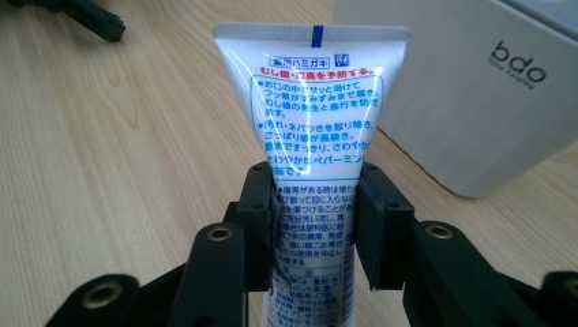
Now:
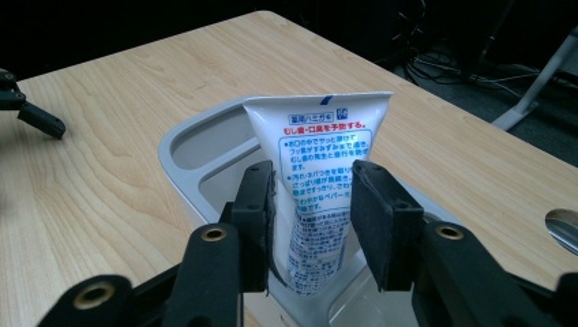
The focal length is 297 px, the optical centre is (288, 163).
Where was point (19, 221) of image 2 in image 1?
[144, 49]
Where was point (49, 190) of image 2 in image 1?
[164, 25]
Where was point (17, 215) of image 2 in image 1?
[140, 44]
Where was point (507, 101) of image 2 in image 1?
out of view
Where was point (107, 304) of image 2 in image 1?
on the gripper
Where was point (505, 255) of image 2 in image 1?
out of view
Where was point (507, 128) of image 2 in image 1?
out of view
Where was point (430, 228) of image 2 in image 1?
on the gripper
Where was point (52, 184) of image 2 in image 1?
[165, 20]
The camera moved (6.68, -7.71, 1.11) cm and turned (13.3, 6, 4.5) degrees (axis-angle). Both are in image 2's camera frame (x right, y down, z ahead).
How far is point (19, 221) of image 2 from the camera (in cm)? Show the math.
In image 1: (144, 49)
Lens distortion: small
With the camera's turn undone = (144, 49) rotated by (-13.3, -6, -4.5) degrees = (107, 131)
Shift in y = 131 − 221 = -90 px
Pixels from centre = 131 − 163 = -32 px
Depth = (focal length × move down − pixels from centre × move ahead) ÷ shift = (297 × (-7.71) − (-32) × 1.11) ÷ (-90) = (-2289.87 − (-35.52)) ÷ (-90) = -2254.35 ÷ (-90) = 25.0 cm
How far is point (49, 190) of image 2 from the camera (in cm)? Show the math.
In image 1: (164, 25)
Lens distortion: small
With the camera's turn undone = (164, 25) rotated by (-13.3, -6, -4.5) degrees = (129, 108)
Shift in y = 108 − 190 = -82 px
Pixels from centre = 108 − 163 = -55 px
Depth = (focal length × move down − pixels from centre × move ahead) ÷ shift = (297 × (-7.71) − (-55) × 1.11) ÷ (-82) = (-2289.87 − (-61.05)) ÷ (-82) = -2228.82 ÷ (-82) = 27.2 cm
